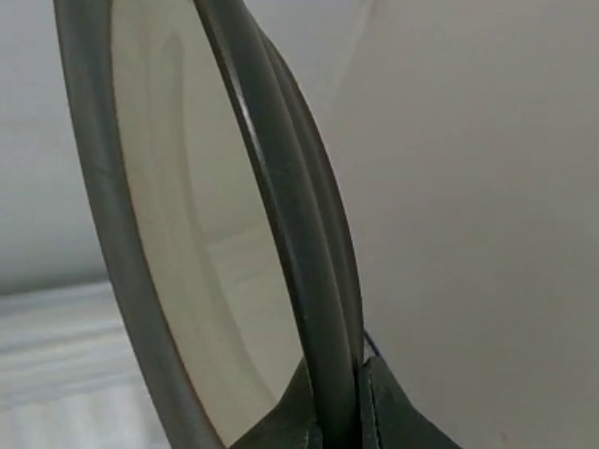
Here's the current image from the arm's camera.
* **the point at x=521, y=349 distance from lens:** 0.356 m
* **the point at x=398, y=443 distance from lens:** 0.088 m
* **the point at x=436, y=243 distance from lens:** 0.410 m
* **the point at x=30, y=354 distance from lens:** 0.453 m
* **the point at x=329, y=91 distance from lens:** 0.491 m
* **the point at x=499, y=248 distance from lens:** 0.363 m
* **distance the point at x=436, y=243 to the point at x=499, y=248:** 0.054 m
